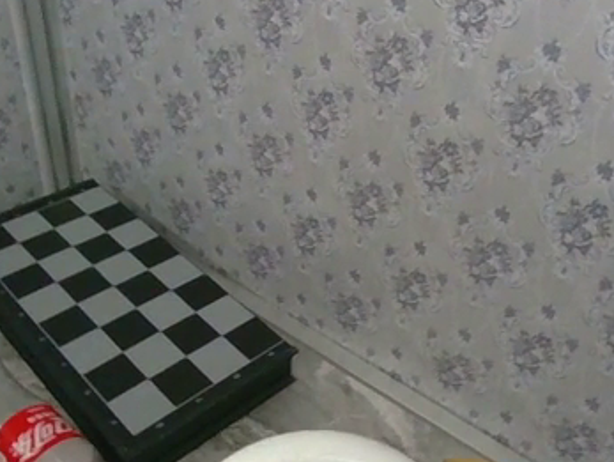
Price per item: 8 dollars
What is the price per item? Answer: 8 dollars
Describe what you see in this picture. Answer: A black and white checkered board lies on a marbled surface beside a wall with floral wallpaper, with a red-labelled bottle and a rounded white object partly visible at the bottom edge.
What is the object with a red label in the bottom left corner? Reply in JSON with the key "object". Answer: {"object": "bottle"}
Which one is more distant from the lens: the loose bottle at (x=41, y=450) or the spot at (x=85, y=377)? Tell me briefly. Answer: Looks like the spot at (x=85, y=377).
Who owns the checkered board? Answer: The photo can't tell me that.
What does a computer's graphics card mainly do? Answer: It renders images for the display.
